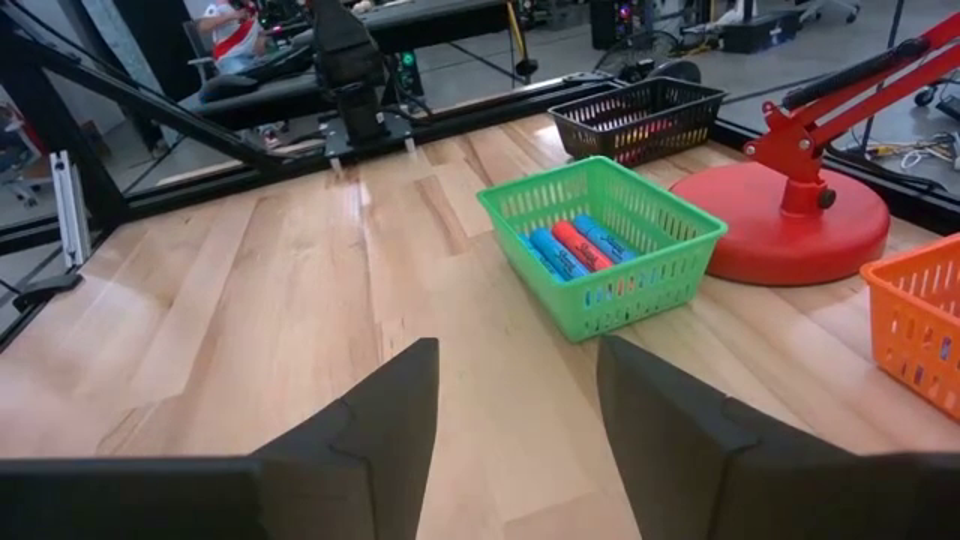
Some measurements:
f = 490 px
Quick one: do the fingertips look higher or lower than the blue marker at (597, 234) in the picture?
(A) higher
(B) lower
(B) lower
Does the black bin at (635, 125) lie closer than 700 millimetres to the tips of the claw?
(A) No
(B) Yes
(B) Yes
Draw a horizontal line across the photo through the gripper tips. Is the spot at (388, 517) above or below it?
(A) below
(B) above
(A) below
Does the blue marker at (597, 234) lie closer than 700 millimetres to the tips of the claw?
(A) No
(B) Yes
(B) Yes
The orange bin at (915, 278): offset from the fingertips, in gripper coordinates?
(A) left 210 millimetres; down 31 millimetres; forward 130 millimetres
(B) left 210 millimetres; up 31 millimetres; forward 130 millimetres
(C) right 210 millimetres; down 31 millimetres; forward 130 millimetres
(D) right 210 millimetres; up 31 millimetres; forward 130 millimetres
(C) right 210 millimetres; down 31 millimetres; forward 130 millimetres
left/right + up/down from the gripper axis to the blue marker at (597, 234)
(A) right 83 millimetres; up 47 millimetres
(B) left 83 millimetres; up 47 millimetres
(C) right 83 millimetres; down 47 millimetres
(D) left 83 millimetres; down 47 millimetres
(C) right 83 millimetres; down 47 millimetres
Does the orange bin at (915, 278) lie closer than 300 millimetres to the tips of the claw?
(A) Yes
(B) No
(A) Yes
